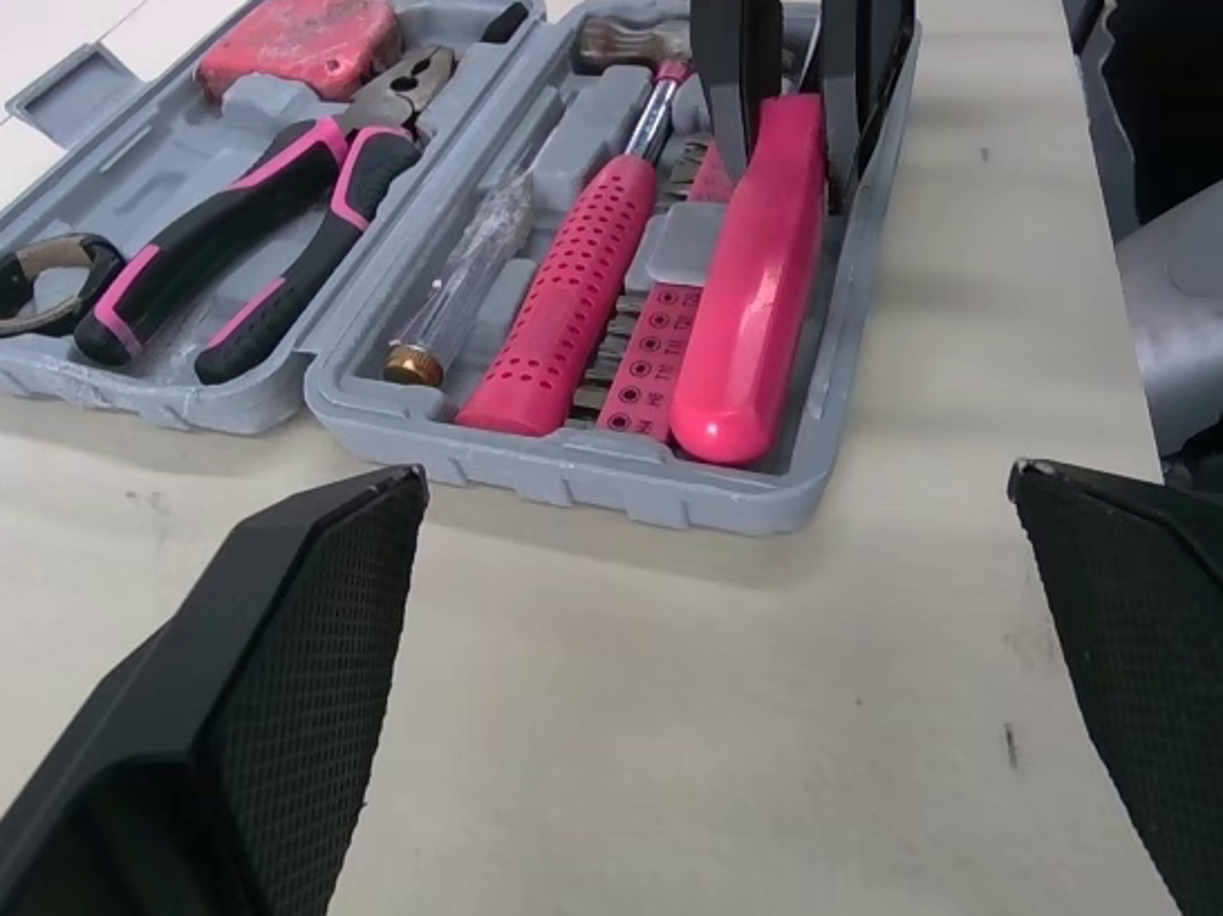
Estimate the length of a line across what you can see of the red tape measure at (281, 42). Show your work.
Actual size ≈ 6.2 cm
Edge pixels: (212, 45), (403, 38)
Size in the image = √((403 − 212)² + (45 − 38)²) = 191 px
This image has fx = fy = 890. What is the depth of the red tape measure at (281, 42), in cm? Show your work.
Depth = focal length × actual size / size in the image = 890 × 6.2 / 191 = 28.9 cm
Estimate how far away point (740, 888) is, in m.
0.14
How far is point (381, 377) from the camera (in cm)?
20.5
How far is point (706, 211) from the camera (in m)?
0.22
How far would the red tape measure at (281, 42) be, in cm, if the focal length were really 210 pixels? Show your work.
Depth = focal length × actual size / size in the image = 210 × 6.2 / 191 = 6.8 cm
